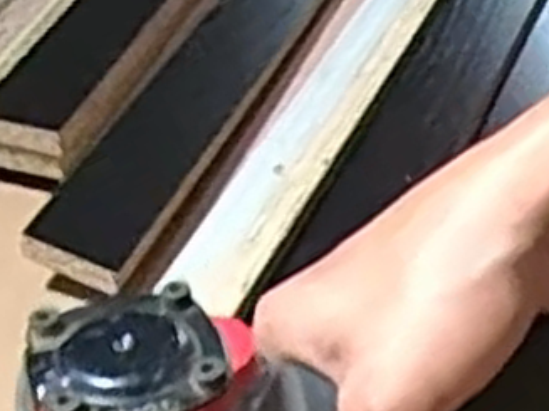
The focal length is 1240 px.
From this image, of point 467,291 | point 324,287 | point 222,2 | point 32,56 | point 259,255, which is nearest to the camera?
point 467,291

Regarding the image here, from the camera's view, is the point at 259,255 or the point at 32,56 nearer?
the point at 259,255

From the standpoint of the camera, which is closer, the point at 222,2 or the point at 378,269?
the point at 378,269

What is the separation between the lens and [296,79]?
74.5cm

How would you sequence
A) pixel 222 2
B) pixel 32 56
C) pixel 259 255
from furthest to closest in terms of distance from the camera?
pixel 222 2, pixel 32 56, pixel 259 255

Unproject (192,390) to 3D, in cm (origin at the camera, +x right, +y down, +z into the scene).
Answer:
(-2.1, 4.6, 30.7)

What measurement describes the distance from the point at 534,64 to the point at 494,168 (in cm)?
53.6

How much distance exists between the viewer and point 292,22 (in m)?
0.802

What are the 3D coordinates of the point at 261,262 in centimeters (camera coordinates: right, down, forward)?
(-0.6, 2.7, 58.9)

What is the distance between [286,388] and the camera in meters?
0.334

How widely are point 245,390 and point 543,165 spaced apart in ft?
0.315

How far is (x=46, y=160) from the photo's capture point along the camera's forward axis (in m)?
0.667

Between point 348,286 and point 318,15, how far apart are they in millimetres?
504

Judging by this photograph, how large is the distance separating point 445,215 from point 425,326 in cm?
3.3

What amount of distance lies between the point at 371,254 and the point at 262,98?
0.404m

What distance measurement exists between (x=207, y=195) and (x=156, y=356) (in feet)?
1.145

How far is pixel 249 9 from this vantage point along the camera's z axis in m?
0.798

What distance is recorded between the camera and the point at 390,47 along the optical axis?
71.7 cm

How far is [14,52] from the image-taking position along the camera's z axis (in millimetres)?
721

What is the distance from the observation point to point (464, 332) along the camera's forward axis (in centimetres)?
31.2

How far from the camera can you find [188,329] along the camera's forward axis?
1.079 feet

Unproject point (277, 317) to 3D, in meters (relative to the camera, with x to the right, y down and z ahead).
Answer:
(0.001, 0.032, 0.352)

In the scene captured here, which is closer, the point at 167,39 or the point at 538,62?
the point at 167,39
